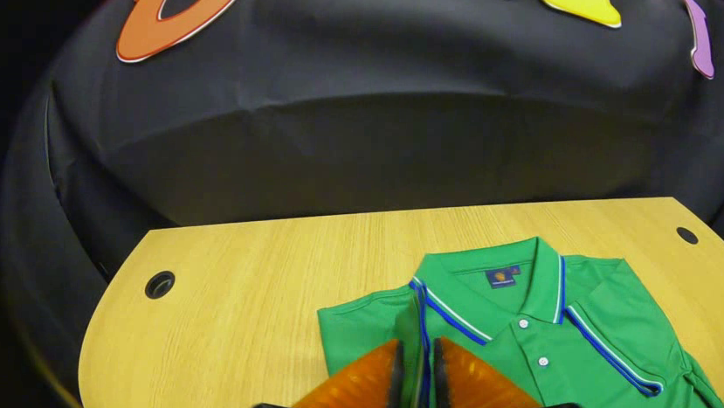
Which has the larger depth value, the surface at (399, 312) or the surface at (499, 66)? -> the surface at (499, 66)
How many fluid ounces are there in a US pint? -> There are 16 US fluid ounces in a US pint.
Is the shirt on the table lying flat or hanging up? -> Lying flat
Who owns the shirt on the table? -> The photo doesn't show who owns the shirt, so I can't tell.
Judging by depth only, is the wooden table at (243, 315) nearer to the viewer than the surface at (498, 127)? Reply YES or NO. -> YES
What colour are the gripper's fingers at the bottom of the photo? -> The gripper's fingers are orange with dark tips.
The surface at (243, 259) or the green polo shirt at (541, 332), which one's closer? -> the green polo shirt at (541, 332)
